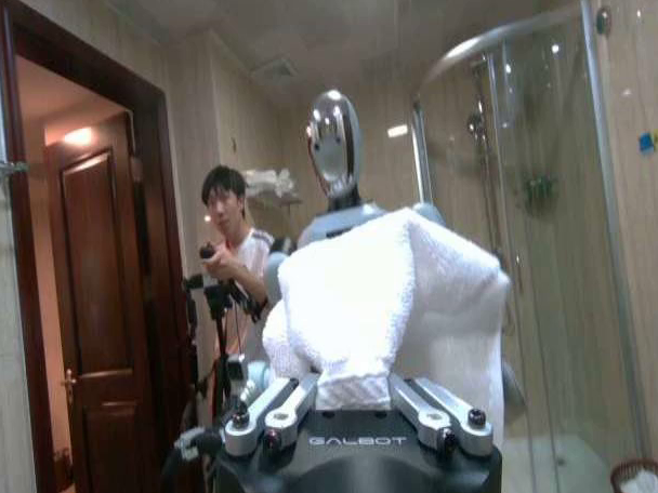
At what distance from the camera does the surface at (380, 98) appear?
Roughly 2.67 metres.
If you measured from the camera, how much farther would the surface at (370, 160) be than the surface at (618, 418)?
My estimate is 1.09 metres.
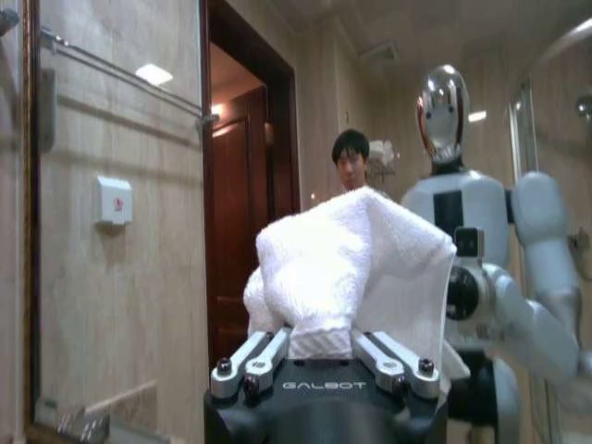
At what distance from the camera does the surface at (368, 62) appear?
Roughly 2.28 metres.
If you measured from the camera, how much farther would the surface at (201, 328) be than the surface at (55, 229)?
My estimate is 0.39 metres.
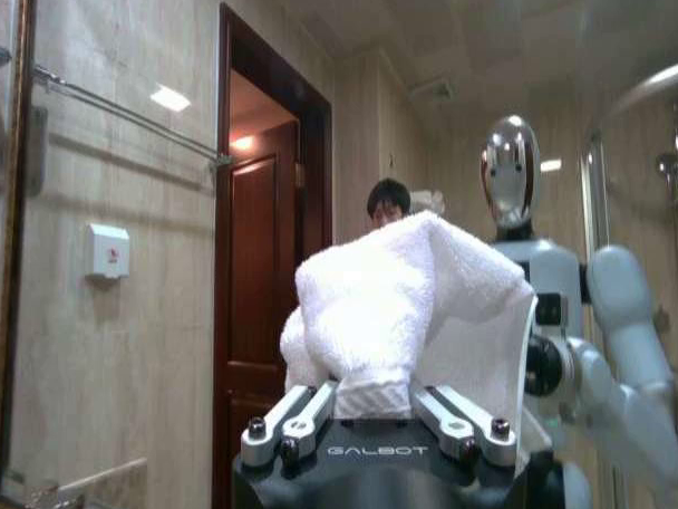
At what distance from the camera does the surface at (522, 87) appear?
Roughly 2.26 metres.
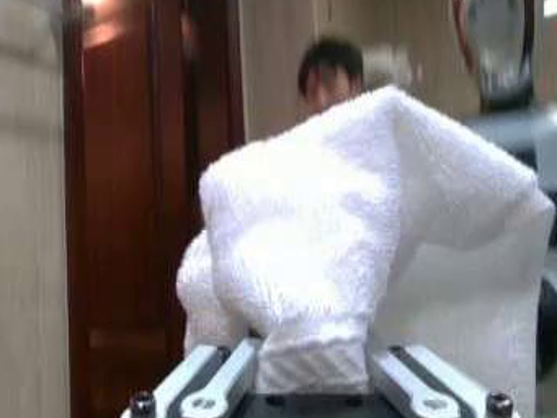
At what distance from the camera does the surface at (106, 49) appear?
Roughly 1.97 metres.
